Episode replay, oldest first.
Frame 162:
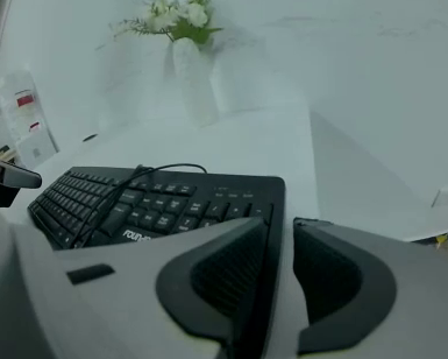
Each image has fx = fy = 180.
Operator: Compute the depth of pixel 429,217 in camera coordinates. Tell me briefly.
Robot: Close to 40.2 centimeters.
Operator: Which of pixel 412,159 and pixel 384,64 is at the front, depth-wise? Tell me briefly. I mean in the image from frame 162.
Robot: The nearer one is pixel 384,64.
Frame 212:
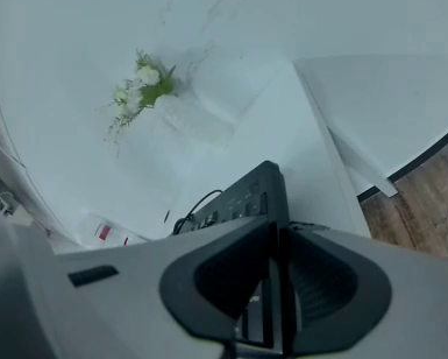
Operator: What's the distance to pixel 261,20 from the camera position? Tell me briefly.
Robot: Somewhere near 27.0 centimeters.
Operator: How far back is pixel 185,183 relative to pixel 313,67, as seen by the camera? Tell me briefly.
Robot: By about 46.4 centimeters.
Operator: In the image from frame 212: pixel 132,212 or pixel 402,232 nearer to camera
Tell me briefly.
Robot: The closer one is pixel 402,232.
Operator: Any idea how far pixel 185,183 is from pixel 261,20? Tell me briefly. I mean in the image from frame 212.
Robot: Around 65.7 centimeters, point to point.
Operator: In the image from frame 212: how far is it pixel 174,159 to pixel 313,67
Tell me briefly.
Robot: Roughly 57.4 centimeters.
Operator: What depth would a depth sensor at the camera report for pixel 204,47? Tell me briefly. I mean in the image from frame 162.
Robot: It's about 37.8 centimeters away.
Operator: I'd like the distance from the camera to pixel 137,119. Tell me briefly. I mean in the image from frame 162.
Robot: About 62.2 centimeters.
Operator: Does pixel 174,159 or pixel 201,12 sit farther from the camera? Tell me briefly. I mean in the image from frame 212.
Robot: Pixel 174,159 is the more distant one.
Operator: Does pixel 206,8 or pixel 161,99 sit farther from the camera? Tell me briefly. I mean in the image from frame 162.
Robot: Pixel 161,99, by depth.
